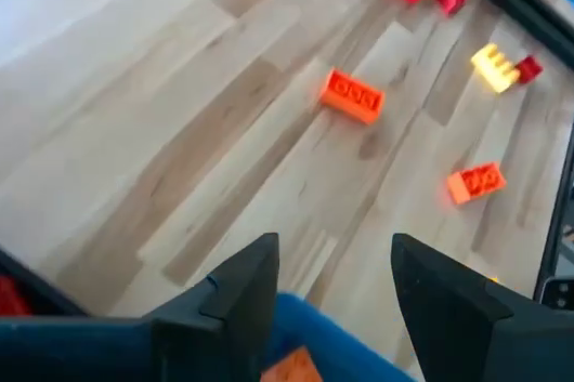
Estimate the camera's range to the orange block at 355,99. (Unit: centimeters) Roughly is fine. 37 cm
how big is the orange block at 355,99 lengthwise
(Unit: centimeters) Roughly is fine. 6 cm
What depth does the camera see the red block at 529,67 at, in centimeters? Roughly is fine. 50 cm
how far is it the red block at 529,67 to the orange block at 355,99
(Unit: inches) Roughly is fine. 12 in
